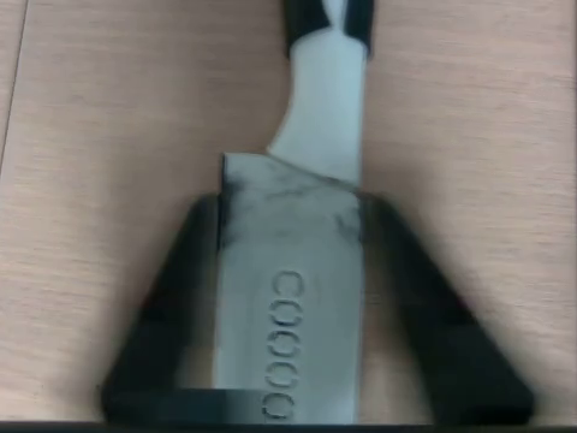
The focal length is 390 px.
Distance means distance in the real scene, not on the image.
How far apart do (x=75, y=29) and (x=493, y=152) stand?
15.8 cm

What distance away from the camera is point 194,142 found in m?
0.136

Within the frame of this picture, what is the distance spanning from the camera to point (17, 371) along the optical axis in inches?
4.77

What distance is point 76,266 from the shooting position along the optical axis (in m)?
0.127

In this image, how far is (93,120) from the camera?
0.444 feet

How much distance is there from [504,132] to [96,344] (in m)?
0.156

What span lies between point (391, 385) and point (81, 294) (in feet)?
0.336

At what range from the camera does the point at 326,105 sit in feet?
0.407

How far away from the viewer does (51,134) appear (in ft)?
0.439

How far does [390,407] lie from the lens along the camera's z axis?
0.117 metres

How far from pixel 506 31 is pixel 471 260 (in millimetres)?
85

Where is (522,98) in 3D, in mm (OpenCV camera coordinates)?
(83, -42, 144)

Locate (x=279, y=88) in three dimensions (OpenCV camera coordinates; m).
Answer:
(-0.003, -0.046, 0.141)

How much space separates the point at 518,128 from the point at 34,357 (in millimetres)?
182

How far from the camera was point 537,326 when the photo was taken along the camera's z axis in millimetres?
133

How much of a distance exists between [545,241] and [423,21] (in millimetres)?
88

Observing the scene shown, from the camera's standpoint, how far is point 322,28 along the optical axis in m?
0.128

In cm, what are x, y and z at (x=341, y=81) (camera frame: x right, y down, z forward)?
(1.7, -4.4, 12.8)
